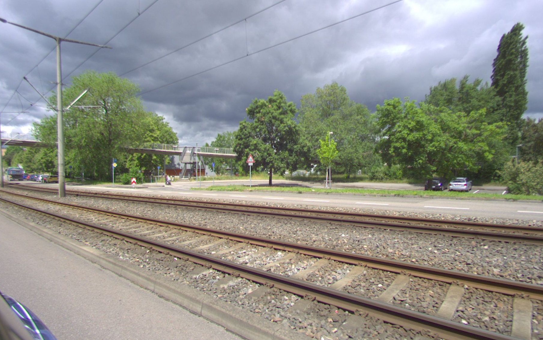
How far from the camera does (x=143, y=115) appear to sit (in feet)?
170

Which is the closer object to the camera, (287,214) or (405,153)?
(287,214)

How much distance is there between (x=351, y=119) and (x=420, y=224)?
1511 inches

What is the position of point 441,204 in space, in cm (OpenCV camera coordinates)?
(744, 146, 1323)

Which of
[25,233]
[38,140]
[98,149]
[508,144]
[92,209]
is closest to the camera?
[25,233]

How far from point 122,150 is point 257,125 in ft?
98.6

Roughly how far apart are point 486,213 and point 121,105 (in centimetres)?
5034

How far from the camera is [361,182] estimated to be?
146 feet

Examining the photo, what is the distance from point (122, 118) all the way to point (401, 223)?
49.3m

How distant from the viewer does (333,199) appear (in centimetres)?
1628

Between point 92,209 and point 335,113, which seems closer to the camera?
point 92,209

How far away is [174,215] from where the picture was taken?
10.3 m

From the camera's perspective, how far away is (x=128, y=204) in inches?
553

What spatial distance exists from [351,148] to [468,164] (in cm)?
2247

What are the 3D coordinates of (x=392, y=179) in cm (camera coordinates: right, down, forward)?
(1723, 124, 4285)

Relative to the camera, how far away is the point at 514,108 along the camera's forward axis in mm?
42836

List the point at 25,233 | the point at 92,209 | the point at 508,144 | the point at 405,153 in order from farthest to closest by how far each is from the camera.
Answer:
1. the point at 508,144
2. the point at 405,153
3. the point at 92,209
4. the point at 25,233

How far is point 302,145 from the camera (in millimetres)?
38272

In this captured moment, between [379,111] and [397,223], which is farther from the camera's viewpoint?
[379,111]

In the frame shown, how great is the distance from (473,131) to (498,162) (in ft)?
63.5

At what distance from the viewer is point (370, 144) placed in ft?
153

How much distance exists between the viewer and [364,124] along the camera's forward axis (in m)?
47.6

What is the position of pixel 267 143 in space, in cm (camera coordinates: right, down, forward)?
(-47, -334, 3877)
